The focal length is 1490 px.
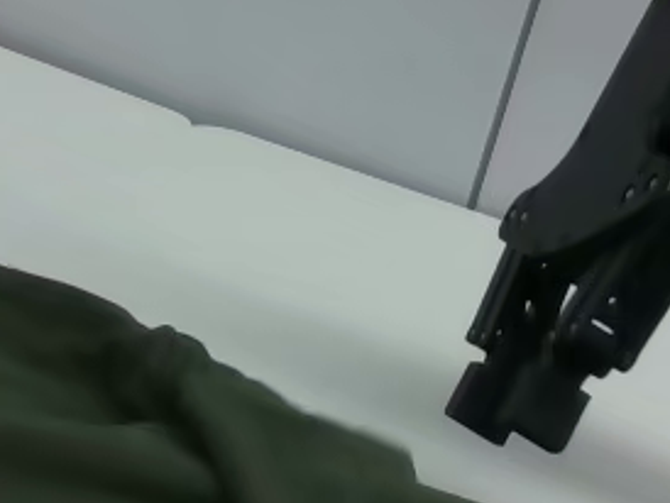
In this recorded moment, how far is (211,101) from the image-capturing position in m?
0.962

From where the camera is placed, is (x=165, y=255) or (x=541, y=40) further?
(x=541, y=40)

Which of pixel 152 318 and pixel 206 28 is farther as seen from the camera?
pixel 206 28

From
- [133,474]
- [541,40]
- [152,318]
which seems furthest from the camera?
[541,40]

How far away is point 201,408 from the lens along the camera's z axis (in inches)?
21.06

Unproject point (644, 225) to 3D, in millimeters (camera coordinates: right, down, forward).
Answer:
(97, -8, 492)

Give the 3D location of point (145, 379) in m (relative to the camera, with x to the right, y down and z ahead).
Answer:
(-0.070, 0.048, 0.548)

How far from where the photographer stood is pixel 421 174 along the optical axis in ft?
3.034

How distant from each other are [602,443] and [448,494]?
4.73 inches

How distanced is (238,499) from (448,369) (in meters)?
0.195

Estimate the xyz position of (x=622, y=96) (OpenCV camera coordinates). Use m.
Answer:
(0.095, -0.052, 0.517)

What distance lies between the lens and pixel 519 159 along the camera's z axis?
0.902m

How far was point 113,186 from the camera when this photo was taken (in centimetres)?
79.0

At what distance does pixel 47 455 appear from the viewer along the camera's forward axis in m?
0.489

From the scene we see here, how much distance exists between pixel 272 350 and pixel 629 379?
0.179m

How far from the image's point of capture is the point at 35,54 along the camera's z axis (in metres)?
1.000

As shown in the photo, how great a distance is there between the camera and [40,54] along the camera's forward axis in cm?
99.8

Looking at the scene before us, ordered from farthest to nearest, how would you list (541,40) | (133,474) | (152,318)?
(541,40), (152,318), (133,474)

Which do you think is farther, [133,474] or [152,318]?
[152,318]

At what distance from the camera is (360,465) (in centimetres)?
54.2

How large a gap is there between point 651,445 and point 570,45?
0.986 feet

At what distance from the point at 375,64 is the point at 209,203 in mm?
171

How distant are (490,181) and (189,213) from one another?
0.699ft
